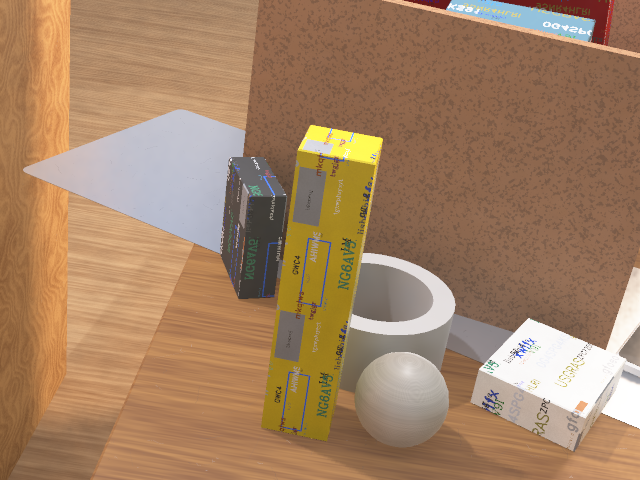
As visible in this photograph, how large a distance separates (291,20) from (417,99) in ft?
0.350

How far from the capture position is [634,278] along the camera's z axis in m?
0.812

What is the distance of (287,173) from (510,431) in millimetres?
258

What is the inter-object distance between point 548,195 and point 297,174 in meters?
0.236

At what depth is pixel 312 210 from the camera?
50.0 cm

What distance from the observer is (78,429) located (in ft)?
5.018

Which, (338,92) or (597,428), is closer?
(597,428)

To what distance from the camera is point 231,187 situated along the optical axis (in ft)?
2.320

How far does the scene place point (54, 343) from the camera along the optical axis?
1548mm

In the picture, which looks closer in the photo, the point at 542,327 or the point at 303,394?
the point at 303,394

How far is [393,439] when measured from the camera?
0.549 meters

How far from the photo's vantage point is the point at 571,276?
26.48 inches

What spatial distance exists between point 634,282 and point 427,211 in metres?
0.227

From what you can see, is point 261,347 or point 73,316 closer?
point 261,347

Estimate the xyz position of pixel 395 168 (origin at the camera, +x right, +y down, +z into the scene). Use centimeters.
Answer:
(5.5, -5.2, 68.9)

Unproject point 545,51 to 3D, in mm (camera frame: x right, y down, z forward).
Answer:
(148, -123, 617)

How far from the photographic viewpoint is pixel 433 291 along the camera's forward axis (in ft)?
2.125
